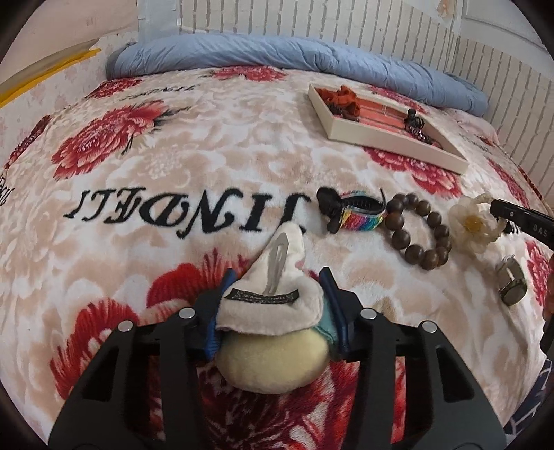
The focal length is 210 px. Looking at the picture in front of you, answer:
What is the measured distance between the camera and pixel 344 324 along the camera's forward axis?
7.2 cm

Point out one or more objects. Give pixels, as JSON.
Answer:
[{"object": "metal snap blade", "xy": [277, 266]}]

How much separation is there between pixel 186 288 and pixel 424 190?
0.310 meters

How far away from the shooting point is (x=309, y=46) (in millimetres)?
643

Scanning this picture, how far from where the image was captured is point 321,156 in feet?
0.858

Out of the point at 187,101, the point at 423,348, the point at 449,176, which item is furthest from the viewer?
the point at 187,101

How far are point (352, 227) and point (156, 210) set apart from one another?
17.9 centimetres

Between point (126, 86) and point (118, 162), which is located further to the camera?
point (126, 86)

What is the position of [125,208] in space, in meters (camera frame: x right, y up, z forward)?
(-0.149, 0.012, 0.172)

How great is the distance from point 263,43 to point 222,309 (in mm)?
909

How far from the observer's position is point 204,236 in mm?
162

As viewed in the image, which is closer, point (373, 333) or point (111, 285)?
point (373, 333)

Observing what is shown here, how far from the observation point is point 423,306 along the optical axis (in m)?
0.134

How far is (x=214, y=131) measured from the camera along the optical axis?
0.912ft

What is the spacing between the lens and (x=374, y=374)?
45mm

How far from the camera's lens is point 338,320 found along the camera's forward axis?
0.252 ft

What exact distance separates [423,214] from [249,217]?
196 mm

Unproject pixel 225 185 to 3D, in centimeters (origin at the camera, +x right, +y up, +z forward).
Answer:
(-5.0, 3.4, 20.4)
